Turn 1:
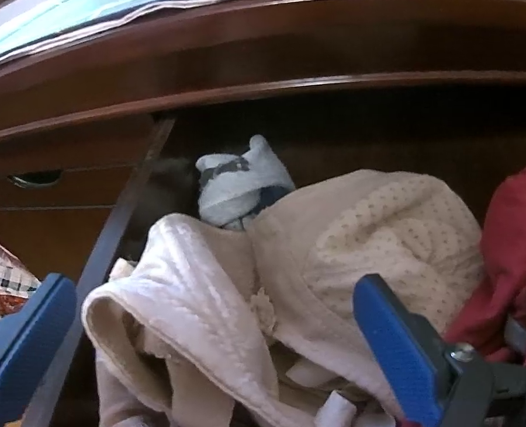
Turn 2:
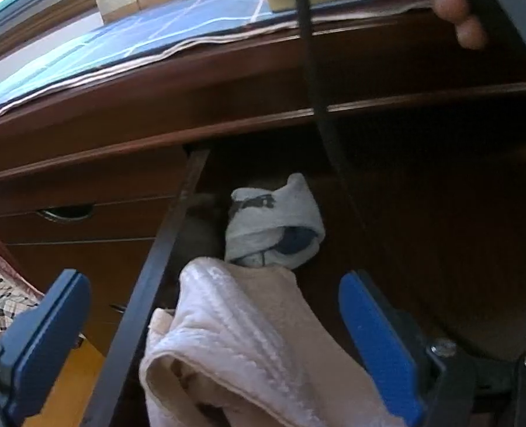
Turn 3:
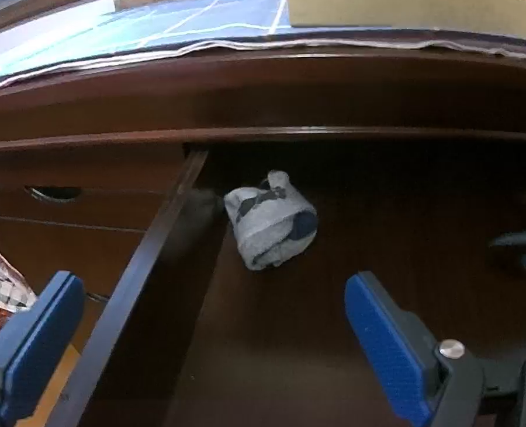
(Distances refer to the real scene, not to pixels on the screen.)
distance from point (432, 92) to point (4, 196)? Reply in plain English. About 41.2 centimetres apart.
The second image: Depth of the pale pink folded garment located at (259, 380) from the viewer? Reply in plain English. Estimated at 8.6 centimetres.
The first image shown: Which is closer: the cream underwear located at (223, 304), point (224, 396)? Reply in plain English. Point (224, 396) sits closer.
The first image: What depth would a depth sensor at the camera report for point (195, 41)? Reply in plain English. Roughly 16.0 centimetres.
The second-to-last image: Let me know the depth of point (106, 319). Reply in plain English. Somewhere near 44.7 centimetres.
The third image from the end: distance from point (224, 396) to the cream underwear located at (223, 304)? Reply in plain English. That's roughly 3.1 centimetres.
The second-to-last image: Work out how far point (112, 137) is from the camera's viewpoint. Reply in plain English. Around 21.5 centimetres.
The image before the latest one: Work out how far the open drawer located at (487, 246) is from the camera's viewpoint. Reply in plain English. The depth is 21.4 centimetres.
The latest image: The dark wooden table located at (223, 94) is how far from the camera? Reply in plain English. Roughly 18.8 centimetres from the viewpoint.
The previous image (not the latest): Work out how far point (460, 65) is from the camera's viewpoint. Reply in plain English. Point (460, 65) sits about 16.3 centimetres away.
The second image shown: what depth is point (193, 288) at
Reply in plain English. 13.0 centimetres or so.
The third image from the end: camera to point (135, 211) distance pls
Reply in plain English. Point (135, 211) sits about 16.2 centimetres away.
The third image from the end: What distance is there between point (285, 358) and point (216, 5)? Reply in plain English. 16.5 centimetres or so.
